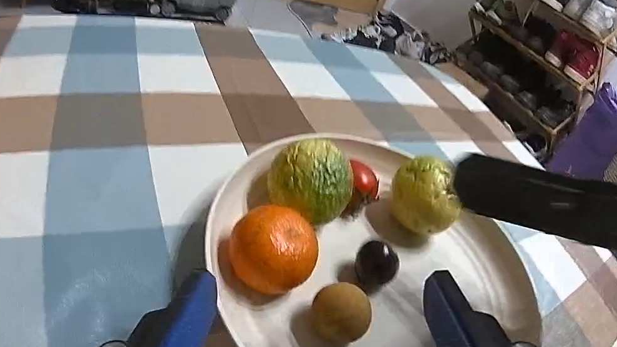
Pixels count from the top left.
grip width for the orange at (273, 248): 41 millimeters.
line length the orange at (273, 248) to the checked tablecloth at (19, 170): 159 millimeters.
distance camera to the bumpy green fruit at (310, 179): 193 millimeters.
